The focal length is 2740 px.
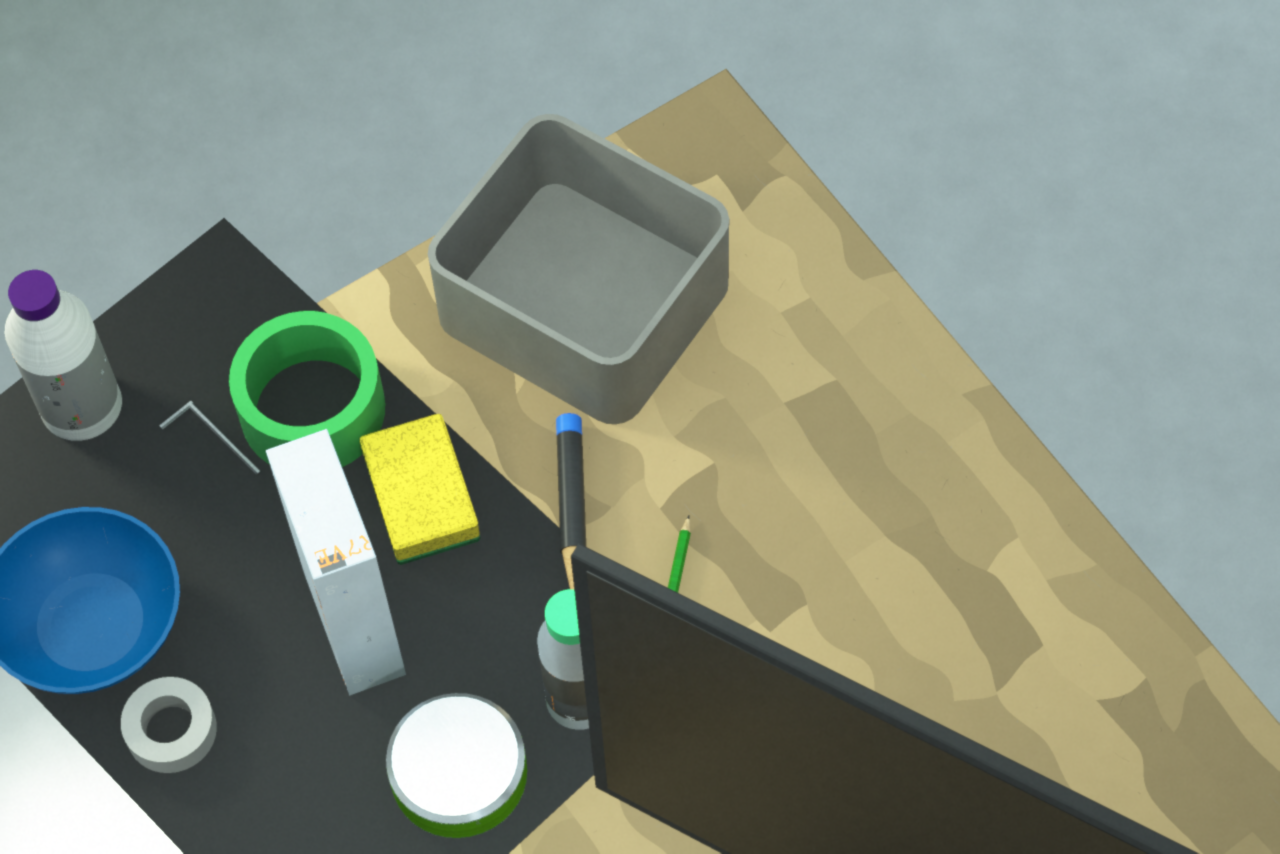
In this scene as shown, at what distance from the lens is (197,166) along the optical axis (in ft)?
8.796

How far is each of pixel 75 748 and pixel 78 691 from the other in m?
0.727

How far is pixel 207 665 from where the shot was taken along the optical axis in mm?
1749

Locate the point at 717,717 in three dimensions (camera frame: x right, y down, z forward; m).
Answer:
(0.040, 0.149, 1.411)

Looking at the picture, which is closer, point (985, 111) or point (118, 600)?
point (118, 600)

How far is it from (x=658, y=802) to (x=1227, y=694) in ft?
1.280

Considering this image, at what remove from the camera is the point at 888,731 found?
130.5cm

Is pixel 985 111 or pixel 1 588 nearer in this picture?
pixel 1 588

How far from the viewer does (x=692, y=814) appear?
1.562 meters

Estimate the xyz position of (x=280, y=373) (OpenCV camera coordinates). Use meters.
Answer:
(-0.242, -0.036, 1.847)

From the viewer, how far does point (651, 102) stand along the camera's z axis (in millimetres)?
2704

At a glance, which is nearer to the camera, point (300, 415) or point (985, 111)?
point (300, 415)

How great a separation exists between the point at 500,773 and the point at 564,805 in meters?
0.052

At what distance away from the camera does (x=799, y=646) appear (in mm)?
1745

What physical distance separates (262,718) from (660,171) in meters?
0.442

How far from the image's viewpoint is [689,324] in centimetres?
182.7

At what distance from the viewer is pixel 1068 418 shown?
8.296 feet
